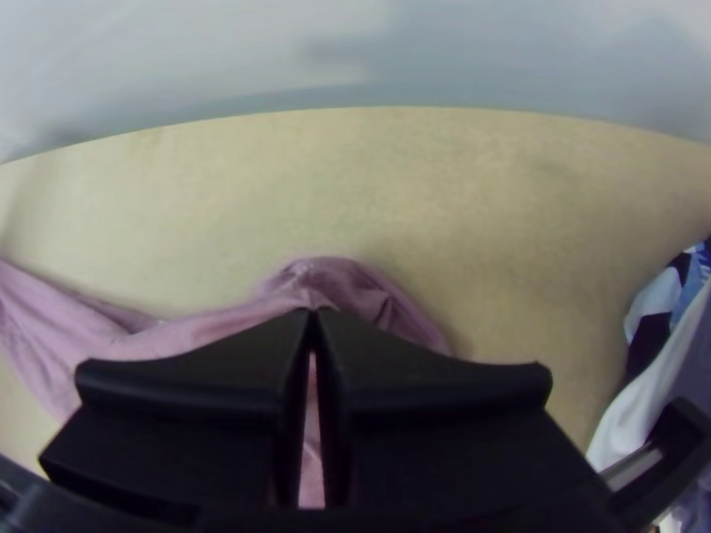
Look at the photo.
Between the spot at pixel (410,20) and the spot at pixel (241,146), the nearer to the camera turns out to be the spot at pixel (410,20).
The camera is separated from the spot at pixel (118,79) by 22 cm.
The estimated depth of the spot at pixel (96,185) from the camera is 24 cm.
